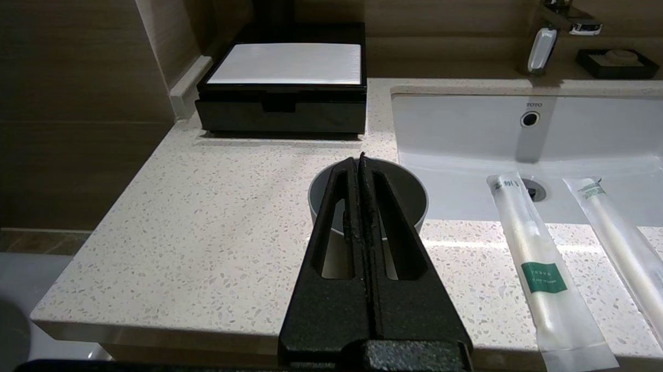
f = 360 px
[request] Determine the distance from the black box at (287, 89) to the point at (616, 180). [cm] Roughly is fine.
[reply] 57 centimetres
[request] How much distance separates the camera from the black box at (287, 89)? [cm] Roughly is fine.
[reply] 43 centimetres
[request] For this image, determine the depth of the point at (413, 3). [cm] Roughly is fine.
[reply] 60 centimetres
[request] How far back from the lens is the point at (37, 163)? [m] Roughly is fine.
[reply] 0.60 metres
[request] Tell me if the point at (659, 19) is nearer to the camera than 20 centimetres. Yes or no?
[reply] no
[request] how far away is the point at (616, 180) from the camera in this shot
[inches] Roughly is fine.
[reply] 23 inches
